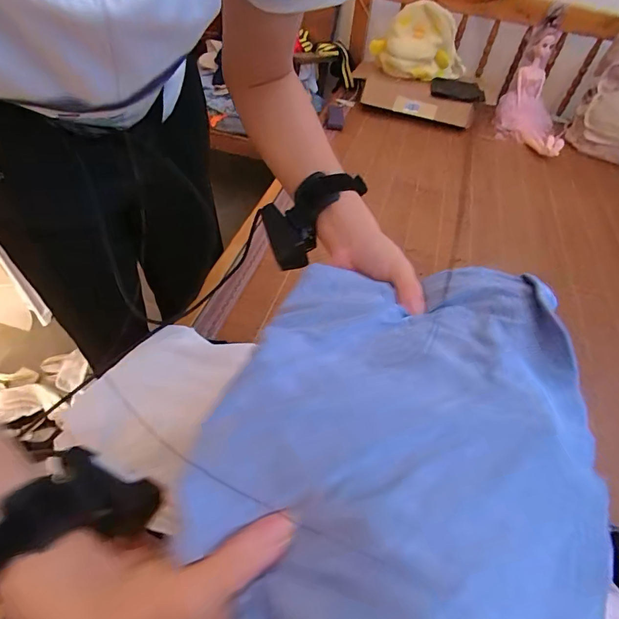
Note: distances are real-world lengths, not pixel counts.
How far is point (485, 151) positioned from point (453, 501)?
1.360m

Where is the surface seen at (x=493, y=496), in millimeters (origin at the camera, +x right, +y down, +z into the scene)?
(79, 81, 169)

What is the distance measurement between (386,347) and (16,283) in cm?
110.2

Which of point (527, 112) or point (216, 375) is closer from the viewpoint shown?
point (216, 375)

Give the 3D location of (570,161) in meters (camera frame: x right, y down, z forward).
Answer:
(0.822, -0.466, 1.231)

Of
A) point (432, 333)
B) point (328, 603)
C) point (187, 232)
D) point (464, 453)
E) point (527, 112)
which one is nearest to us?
point (328, 603)

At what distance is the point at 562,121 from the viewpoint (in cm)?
139.8

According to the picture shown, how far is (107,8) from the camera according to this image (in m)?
0.186

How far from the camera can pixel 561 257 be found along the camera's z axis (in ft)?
2.999

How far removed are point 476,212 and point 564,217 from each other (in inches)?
9.27

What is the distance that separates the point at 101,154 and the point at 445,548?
51.0cm

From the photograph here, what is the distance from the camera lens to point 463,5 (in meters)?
1.339

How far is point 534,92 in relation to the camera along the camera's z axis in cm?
131.6

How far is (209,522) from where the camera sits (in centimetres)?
18.5

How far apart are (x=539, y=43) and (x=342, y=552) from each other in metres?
1.653

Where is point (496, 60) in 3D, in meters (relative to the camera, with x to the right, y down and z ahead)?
(0.655, -0.871, 1.368)

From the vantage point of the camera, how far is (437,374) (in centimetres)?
20.9

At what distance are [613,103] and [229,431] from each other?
5.013 ft

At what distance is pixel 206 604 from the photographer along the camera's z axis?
0.172 m

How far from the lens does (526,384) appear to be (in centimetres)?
20.7

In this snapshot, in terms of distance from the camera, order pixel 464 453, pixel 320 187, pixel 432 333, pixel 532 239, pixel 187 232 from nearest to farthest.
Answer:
pixel 464 453, pixel 432 333, pixel 320 187, pixel 187 232, pixel 532 239

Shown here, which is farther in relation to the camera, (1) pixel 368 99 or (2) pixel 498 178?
(1) pixel 368 99
